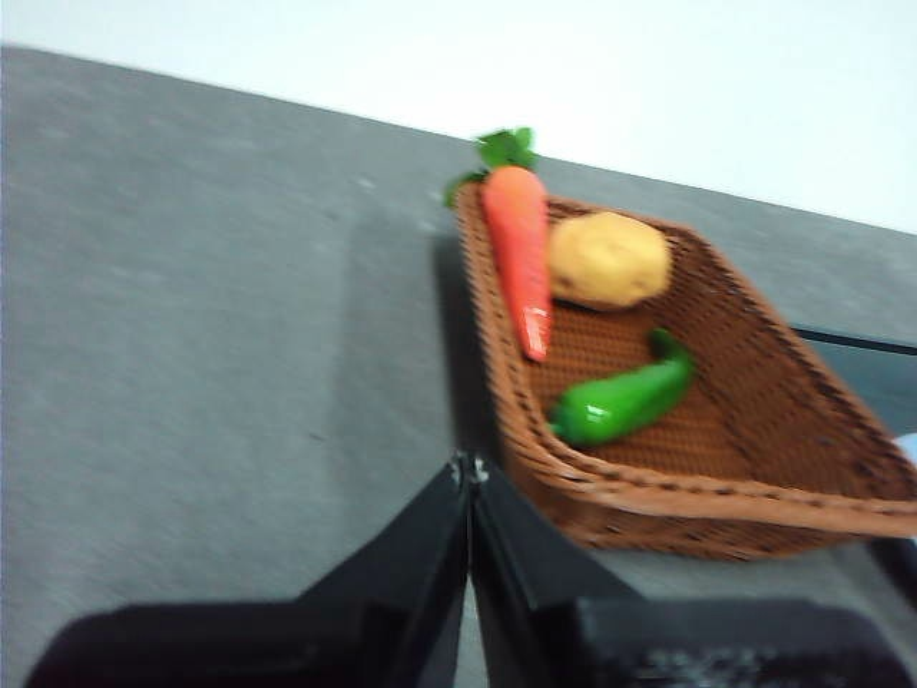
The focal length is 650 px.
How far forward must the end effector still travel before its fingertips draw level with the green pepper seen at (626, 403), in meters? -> 0.170 m from the fingertips.
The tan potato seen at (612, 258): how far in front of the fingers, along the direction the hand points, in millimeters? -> 290 mm more.
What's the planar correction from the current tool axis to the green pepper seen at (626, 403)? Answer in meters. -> You'd move 0.076 m right and 0.065 m down.
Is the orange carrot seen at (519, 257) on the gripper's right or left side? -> I'm going with right.
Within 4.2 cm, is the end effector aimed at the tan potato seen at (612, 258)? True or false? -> false
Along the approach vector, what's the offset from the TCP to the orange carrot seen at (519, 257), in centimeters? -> Estimated 27.0 cm.
